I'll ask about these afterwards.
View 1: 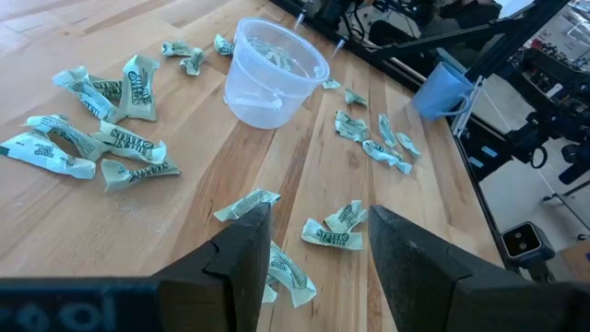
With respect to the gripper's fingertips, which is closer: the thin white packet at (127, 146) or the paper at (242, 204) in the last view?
The paper
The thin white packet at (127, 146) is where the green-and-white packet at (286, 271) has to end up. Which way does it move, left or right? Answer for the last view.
Left
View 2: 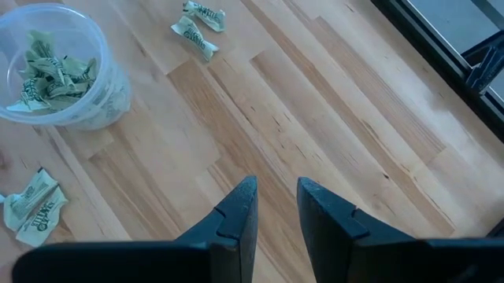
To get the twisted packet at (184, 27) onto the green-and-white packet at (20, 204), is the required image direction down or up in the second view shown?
Down
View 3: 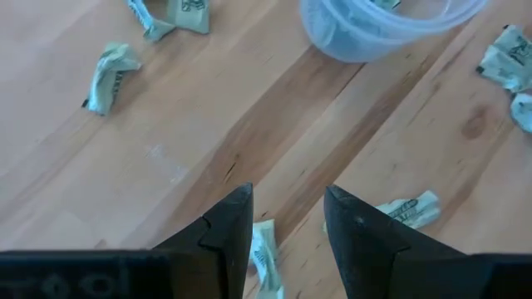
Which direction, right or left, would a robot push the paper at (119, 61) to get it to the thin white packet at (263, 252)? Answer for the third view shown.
Right
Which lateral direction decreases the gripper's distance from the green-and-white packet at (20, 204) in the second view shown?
Left
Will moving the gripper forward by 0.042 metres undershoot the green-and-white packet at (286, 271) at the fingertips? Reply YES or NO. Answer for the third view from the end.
YES
